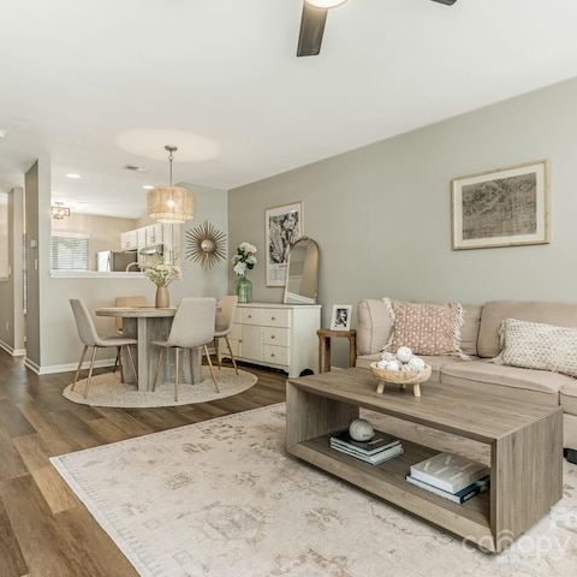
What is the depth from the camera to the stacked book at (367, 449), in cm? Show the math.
Edge pixels: (332, 434), (397, 456)
True size across the view ≈ 33.3 cm
Size in the image = √((397 - 332)² + (456 - 434)²) = 69 px
Focal length ≈ 430 px
Distance from the camera = focal length × true size / size in the image = 430 × 33.3 / 69 = 207.5 cm
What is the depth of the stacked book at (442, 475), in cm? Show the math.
Edge pixels: (413, 464), (484, 490)
True size across the view ≈ 30.9 cm
Size in the image = √((484 - 413)² + (490 - 464)²) = 76 px
Distance from the camera = focal length × true size / size in the image = 430 × 30.9 / 76 = 174.8 cm
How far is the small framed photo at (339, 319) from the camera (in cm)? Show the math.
Edge pixels: (340, 304), (340, 330)
True size across the view ≈ 26.5 cm
Size in the image = 330 - 304 = 26 px
Distance from the camera = focal length × true size / size in the image = 430 × 26.5 / 26 = 438.3 cm
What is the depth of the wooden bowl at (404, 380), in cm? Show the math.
Edge pixels: (370, 370), (431, 371)
True size across the view ≈ 28.3 cm
Size in the image = √((431 - 370)² + (371 - 370)²) = 61 px
Distance from the camera = focal length × true size / size in the image = 430 × 28.3 / 61 = 199.5 cm
